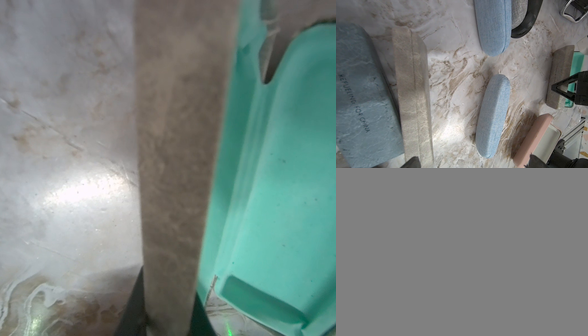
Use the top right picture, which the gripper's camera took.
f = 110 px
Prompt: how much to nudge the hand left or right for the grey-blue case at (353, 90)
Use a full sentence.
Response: The off-center distance of the grey-blue case at (353, 90) from the gripper centerline is 135 millimeters left.

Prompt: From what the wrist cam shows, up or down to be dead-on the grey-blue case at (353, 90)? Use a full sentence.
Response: In the gripper's camera frame, the direction toward the grey-blue case at (353, 90) is up.

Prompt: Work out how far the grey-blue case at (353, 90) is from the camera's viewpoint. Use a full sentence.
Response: The camera sees the grey-blue case at (353, 90) at a depth of 123 millimeters.

